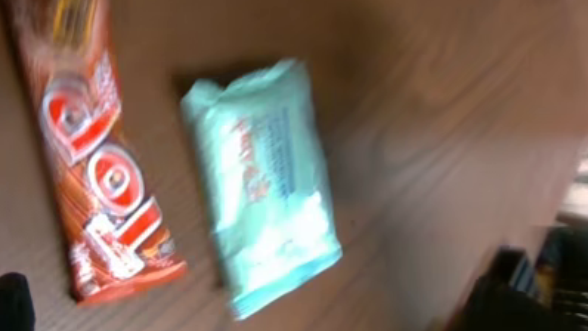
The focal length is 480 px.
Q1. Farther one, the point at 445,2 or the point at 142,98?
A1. The point at 445,2.

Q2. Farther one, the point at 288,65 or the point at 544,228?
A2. The point at 544,228.

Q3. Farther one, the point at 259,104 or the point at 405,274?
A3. The point at 405,274.

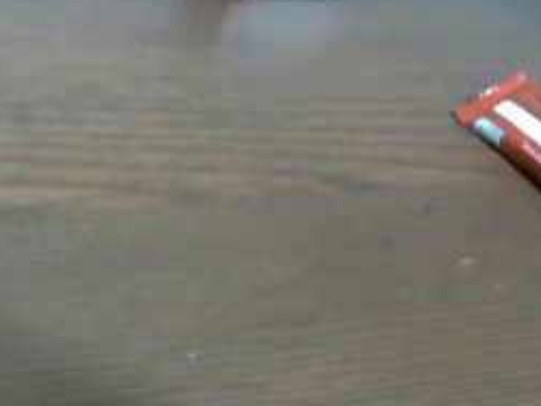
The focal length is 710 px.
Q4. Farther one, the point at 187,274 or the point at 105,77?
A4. The point at 105,77.

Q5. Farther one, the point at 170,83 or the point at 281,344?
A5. The point at 170,83.

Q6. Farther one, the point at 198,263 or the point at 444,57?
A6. The point at 444,57.

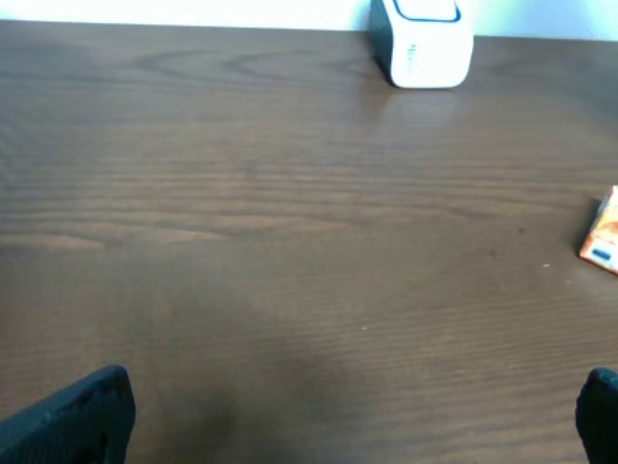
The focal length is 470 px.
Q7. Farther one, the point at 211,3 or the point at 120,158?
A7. The point at 211,3.

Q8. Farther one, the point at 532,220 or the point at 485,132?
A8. The point at 485,132.

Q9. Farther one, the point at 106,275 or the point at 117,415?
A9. The point at 106,275.

